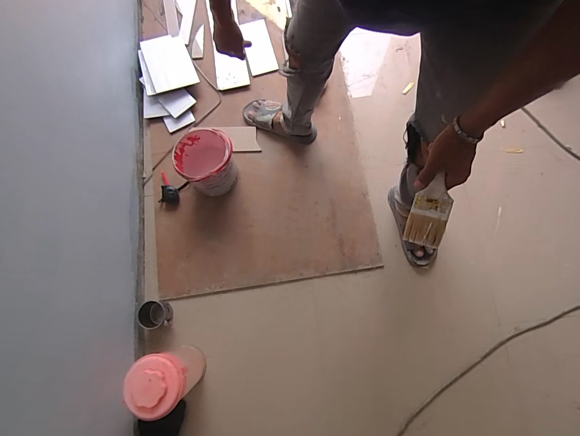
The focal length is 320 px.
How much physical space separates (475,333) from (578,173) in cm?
70.7

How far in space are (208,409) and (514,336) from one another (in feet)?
3.412

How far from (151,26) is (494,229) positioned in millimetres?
1549

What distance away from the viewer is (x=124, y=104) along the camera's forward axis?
1110 mm

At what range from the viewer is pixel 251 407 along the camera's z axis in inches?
40.52

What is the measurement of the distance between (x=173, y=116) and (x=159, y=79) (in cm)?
15.2

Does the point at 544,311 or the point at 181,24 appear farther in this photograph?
the point at 181,24

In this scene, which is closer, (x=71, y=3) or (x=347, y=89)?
(x=71, y=3)

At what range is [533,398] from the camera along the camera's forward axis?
39.76 inches

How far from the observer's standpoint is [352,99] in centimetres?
124.9

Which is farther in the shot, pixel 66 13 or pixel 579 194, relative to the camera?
pixel 579 194

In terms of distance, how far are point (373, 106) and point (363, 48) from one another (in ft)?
0.842

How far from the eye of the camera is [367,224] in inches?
44.58

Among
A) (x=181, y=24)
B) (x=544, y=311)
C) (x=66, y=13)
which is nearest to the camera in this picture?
(x=66, y=13)

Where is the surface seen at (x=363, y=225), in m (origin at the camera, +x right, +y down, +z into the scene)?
(0.263, 0.025, 1.129)

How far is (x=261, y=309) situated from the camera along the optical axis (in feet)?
3.696

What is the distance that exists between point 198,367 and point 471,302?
37.55 inches

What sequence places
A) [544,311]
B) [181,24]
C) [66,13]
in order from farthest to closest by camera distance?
1. [181,24]
2. [544,311]
3. [66,13]

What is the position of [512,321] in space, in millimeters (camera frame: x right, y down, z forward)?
(754, 350, 1069)

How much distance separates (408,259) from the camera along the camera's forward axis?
1.120 meters

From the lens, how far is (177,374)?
0.832 metres

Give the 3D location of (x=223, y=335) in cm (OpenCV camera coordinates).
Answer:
(-23.0, 40.7, 109.8)

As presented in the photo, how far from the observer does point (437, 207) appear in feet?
1.774
